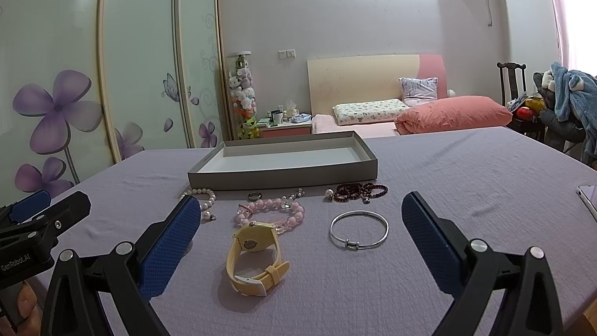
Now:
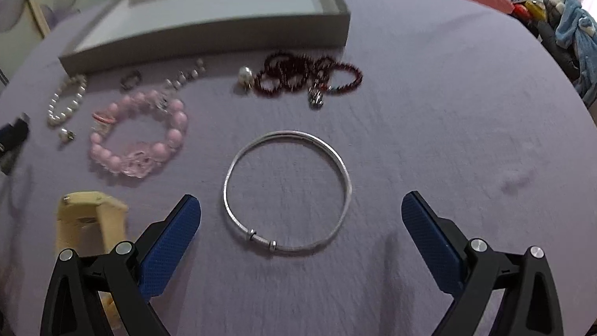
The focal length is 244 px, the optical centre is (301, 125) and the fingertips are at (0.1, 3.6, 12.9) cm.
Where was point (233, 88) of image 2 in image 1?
[323, 199]
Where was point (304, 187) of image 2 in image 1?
[367, 228]
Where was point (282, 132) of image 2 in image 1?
[353, 211]
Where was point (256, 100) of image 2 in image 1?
[336, 203]
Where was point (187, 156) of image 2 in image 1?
[305, 224]
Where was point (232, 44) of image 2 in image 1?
[317, 180]
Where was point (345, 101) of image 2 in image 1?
[380, 199]
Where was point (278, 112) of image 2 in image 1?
[349, 206]
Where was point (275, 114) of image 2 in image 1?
[347, 207]
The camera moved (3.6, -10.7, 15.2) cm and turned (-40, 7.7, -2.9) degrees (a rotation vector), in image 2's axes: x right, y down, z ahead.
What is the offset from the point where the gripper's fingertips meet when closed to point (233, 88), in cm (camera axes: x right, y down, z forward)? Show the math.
In image 1: (323, 199)
Lens distortion: too large to triangulate
Depth ≈ 17.4 cm
Right of the camera ≈ -5.0 cm
Down from the camera ≈ -2.7 cm
From the fingertips = (right, down, depth) - fingertips = (-5.0, -2.7, 17.4) - (0.1, 3.6, 12.9) = (-5.1, -6.3, 4.5) cm
Between the fingers? no
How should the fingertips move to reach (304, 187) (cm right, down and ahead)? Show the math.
In image 1: (367, 228)
Lens distortion: too large to triangulate
Depth ≈ 12.9 cm
Right of the camera = (x - centre x) * depth / focal length = (304 - 301) * 12.9 / 244 = 0.2 cm
Down from the camera = (y - centre y) * depth / focal length = (187 - 125) * 12.9 / 244 = 3.3 cm
From the fingertips = (right, down, depth) - fingertips = (0.2, 3.3, 12.9) - (0.1, 3.6, 12.9) = (0.1, -0.3, 0.0) cm
Between the fingers? yes
